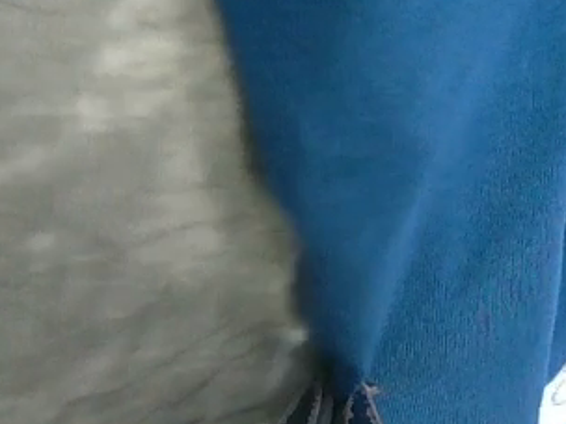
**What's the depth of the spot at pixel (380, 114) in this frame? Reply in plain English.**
The spot at pixel (380, 114) lies at roughly 11.6 cm from the camera.

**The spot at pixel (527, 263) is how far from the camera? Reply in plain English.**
Looking through the camera, the spot at pixel (527, 263) is about 15.2 cm away.

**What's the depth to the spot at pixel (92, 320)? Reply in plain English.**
Relative to the camera, the spot at pixel (92, 320) sits at a depth of 10.6 cm.

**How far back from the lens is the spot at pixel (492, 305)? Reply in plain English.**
The spot at pixel (492, 305) has a depth from the camera of 15.0 cm.

